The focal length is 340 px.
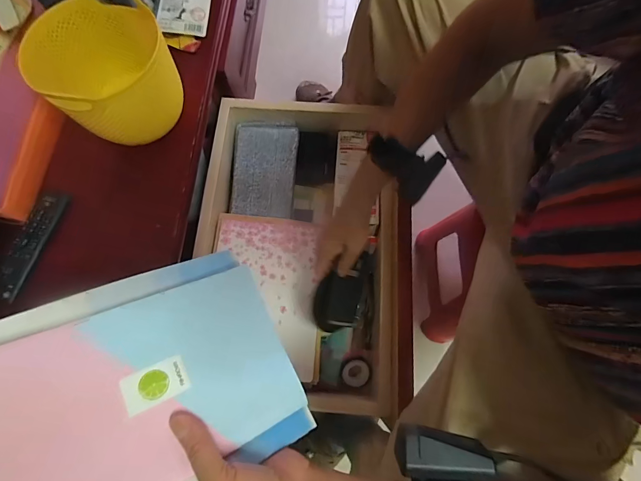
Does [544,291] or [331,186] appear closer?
[544,291]

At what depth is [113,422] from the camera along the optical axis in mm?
256

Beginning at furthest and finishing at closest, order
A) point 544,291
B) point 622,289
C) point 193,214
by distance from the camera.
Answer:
point 193,214 > point 544,291 > point 622,289

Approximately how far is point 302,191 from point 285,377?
1.422 feet

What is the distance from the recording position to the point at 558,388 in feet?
1.063

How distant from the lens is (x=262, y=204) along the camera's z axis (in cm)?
63.2

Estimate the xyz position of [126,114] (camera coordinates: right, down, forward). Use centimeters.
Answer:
(-26.1, -16.9, 46.2)

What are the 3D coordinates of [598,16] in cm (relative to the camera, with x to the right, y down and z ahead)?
(18.7, -15.1, 23.2)

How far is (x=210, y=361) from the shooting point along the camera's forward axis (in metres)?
0.290

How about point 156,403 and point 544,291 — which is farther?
point 544,291

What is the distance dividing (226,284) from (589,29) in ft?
1.139

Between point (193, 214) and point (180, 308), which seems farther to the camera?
point (193, 214)

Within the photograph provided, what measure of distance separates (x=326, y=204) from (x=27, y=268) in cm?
48.1

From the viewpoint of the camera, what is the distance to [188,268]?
0.319 metres

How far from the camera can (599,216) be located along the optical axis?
24.2 centimetres

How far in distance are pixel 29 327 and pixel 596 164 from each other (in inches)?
17.16

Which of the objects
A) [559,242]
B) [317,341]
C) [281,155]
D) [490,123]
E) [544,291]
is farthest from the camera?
[281,155]

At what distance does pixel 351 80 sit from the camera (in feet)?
2.236

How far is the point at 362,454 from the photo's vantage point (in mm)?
462

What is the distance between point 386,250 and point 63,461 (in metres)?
0.393

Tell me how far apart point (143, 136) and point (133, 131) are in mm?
17

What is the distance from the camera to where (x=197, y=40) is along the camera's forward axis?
584 millimetres

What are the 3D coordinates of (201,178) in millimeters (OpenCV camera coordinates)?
(-273, -143, 786)
